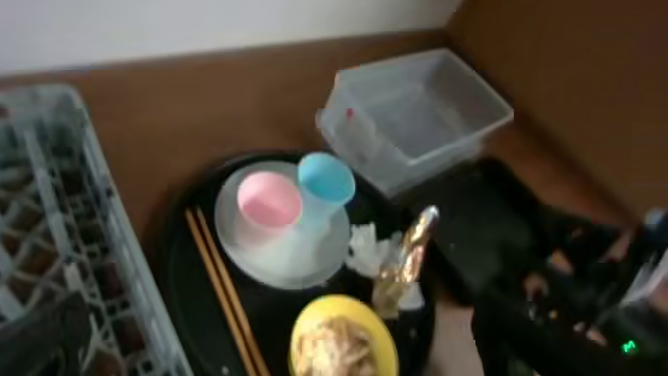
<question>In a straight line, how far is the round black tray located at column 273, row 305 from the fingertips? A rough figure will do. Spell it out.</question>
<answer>three hundred ninety-seven millimetres</answer>
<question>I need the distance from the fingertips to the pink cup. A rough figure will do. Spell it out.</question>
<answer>three hundred sixty-five millimetres</answer>
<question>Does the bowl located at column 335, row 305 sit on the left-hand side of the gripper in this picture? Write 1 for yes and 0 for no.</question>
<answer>0</answer>
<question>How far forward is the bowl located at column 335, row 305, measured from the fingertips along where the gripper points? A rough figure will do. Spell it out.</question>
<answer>two hundred seventy millimetres</answer>
